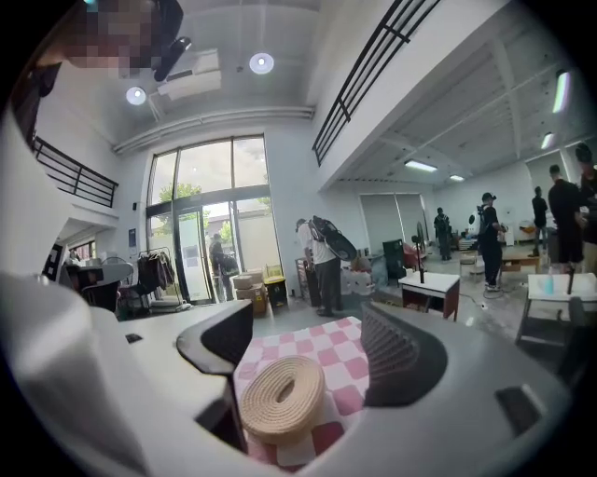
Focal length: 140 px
How far off is point (201,218) from whoever took this picture in m? Digits only. Answer: 2.99
As seen in the photo, which lies farther from the camera: point (364,354) or point (183,191)? Answer: point (183,191)
I want the one farther from the camera, point (367,221) or point (240,292). Answer: point (367,221)
What's the distance from my viewpoint to point (348,266) in m? Digits only. Answer: 3.35
